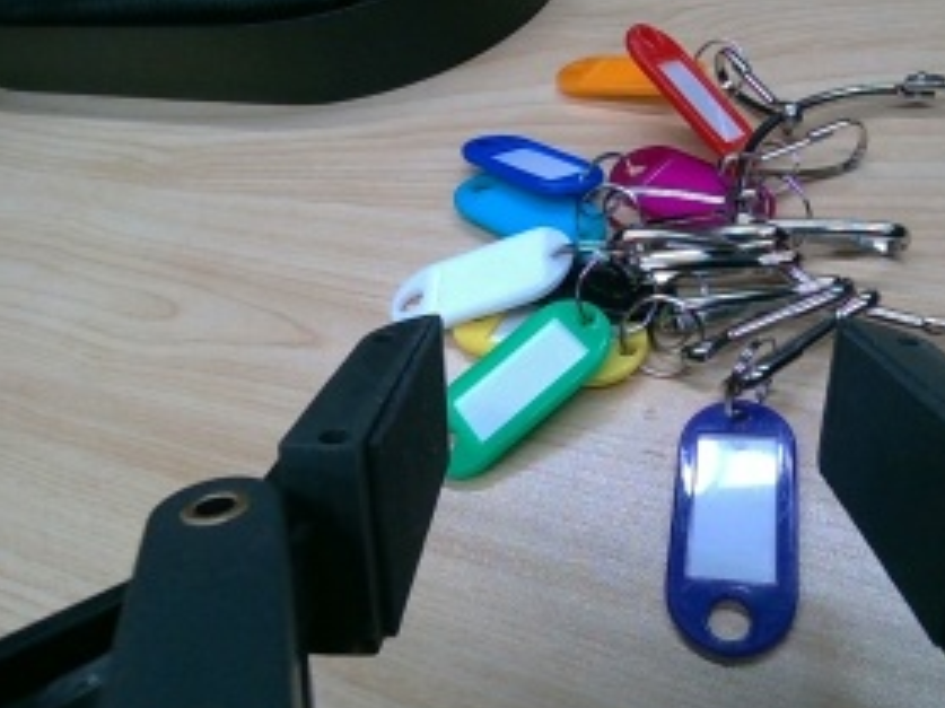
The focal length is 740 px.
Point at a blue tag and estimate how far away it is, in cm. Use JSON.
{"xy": [733, 560], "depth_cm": 12.3}
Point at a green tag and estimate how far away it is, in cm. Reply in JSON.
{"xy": [533, 370], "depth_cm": 15.0}
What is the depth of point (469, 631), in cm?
12.7
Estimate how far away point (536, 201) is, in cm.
19.0
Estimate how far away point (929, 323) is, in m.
0.146
